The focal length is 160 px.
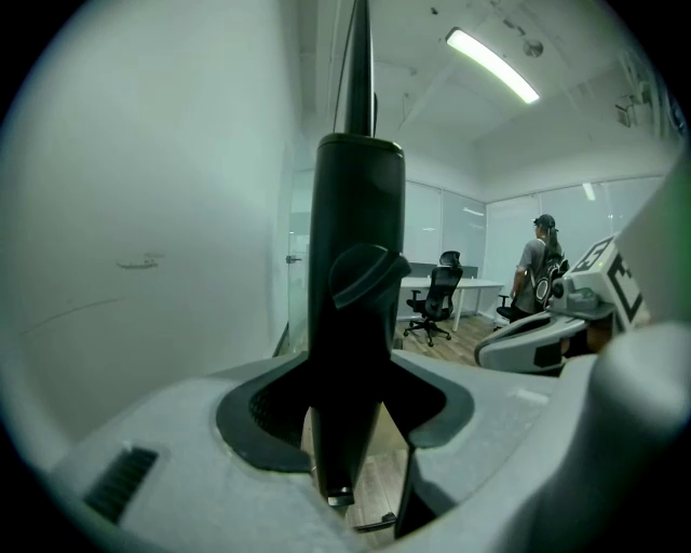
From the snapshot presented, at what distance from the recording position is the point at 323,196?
71 millimetres

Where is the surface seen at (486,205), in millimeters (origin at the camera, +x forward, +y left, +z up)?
(2721, -3009, 1483)

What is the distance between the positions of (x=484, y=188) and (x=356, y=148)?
14.118 ft

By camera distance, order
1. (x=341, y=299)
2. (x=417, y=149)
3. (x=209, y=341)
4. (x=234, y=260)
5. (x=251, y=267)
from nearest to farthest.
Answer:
(x=341, y=299)
(x=209, y=341)
(x=234, y=260)
(x=251, y=267)
(x=417, y=149)

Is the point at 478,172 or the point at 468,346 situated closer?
the point at 468,346

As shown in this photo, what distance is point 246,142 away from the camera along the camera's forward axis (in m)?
0.64

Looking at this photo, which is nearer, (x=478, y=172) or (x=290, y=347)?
(x=290, y=347)

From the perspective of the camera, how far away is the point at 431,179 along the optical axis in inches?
96.94

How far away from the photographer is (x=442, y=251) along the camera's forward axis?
2.70 m

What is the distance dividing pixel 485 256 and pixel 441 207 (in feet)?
5.12

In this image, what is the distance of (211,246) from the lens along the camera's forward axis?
54.8cm

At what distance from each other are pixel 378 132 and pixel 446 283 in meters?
2.64

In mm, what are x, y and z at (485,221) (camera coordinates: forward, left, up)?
(2769, -2953, 1122)

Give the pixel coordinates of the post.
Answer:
(356, 269)

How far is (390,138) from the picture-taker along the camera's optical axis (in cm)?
225.6

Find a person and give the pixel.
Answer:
[534,269]

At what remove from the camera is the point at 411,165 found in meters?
2.38

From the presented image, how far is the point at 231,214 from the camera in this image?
673 mm

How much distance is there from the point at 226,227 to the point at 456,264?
225.7cm
